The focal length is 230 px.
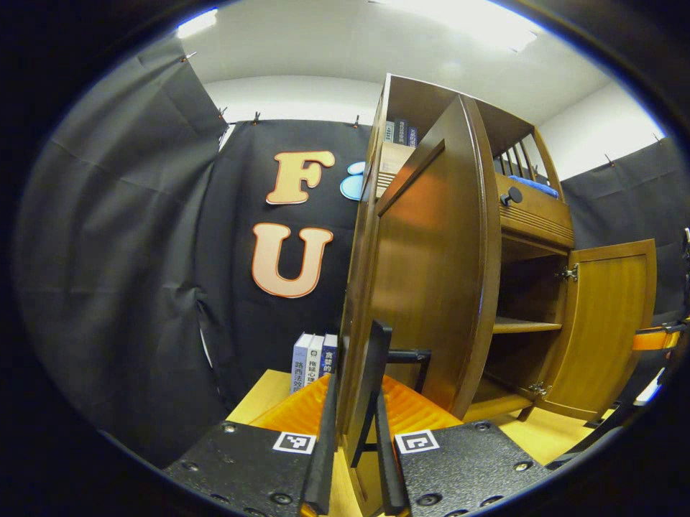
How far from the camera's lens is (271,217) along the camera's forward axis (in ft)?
2.904

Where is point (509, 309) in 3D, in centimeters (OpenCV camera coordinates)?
(56.5, 19.5, 62.5)

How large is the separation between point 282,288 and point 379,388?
799 millimetres

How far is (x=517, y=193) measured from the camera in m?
0.360

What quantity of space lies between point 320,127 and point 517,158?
89.2cm

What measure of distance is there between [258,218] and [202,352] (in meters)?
0.682

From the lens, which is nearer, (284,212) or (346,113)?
(284,212)

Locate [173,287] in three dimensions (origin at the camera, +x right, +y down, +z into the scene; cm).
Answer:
(-64.6, 11.8, 68.4)

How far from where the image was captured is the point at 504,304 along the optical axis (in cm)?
65.9

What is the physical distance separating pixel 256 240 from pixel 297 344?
532mm

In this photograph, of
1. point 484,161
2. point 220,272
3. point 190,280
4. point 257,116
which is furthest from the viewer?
point 257,116

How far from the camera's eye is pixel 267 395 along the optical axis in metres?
0.559

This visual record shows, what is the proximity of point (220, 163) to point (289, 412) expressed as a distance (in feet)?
3.843

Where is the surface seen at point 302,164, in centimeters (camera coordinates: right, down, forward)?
(-18.4, -46.1, 90.4)

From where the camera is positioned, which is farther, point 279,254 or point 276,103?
point 276,103

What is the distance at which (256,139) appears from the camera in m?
0.956

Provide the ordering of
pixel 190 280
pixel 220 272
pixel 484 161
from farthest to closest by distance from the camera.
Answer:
pixel 220 272 → pixel 190 280 → pixel 484 161

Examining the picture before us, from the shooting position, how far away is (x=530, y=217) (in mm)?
404

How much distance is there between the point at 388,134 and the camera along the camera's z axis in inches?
23.85

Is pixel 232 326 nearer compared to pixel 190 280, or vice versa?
pixel 190 280

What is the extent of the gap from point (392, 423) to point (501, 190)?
53.8 cm

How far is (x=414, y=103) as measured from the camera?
2.040ft

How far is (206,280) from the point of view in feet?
2.724
